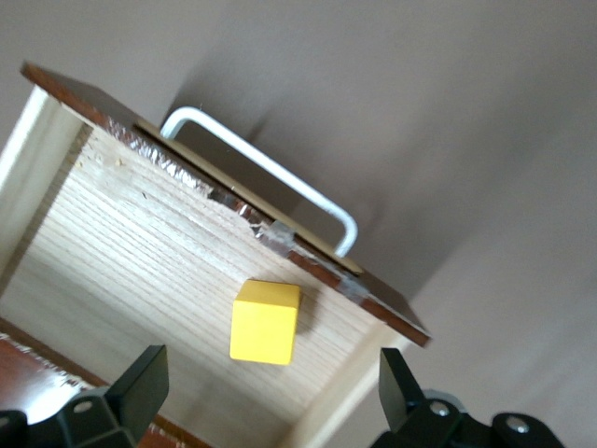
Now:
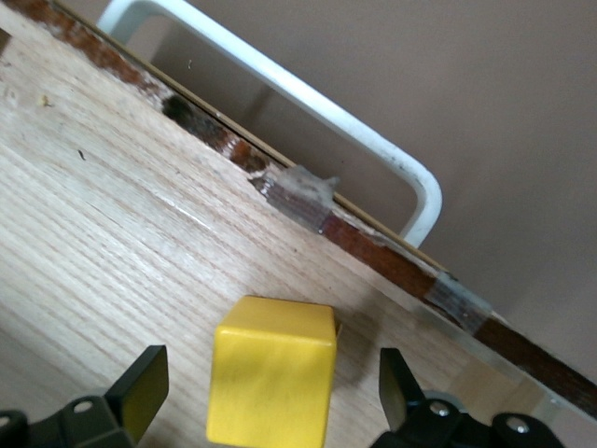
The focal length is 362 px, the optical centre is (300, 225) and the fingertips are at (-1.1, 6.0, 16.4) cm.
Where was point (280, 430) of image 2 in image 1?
[268, 353]
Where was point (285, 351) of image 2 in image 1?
[271, 312]
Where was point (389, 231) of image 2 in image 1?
[327, 248]
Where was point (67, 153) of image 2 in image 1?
[135, 194]
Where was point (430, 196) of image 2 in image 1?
[350, 229]
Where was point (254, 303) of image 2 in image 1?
[253, 285]
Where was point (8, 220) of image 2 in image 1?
[99, 234]
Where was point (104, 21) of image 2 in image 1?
[165, 129]
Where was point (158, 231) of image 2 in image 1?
[193, 241]
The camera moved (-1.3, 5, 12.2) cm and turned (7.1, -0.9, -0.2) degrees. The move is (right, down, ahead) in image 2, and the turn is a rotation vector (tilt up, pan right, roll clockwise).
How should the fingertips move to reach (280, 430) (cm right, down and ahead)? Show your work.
Same point in image 1: (268, 353)
Lens distortion: small, but the parallax is too slight for a reliable depth
Depth ≈ 14.4 cm
Right of the camera = (x - centre x) · depth / focal length = (280 - 300) · 14.4 / 362 = -0.8 cm
Down from the camera = (y - centre y) · depth / focal length = (430 - 225) · 14.4 / 362 = 8.2 cm
From the fingertips = (right, down, depth) - fingertips = (-0.8, 8.2, 14.4) - (-1.1, 6.0, 16.4) = (0.3, 2.2, -2.0) cm
Would the fingertips close on that exact spot? no
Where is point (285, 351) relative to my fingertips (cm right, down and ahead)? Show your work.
Same point in image 1: (271, 312)
Lens distortion: small, but the parallax is too slight for a reliable depth
Depth ≈ 14.1 cm
Right of the camera = (x - centre x) · depth / focal length = (285 - 300) · 14.1 / 362 = -0.6 cm
Down from the camera = (y - centre y) · depth / focal length = (351 - 225) · 14.1 / 362 = 4.9 cm
From the fingertips = (right, down, depth) - fingertips = (-0.6, 4.9, 14.1) - (-1.1, 6.0, 16.4) = (0.5, -1.1, -2.3) cm
Would the fingertips close on that exact spot? maybe
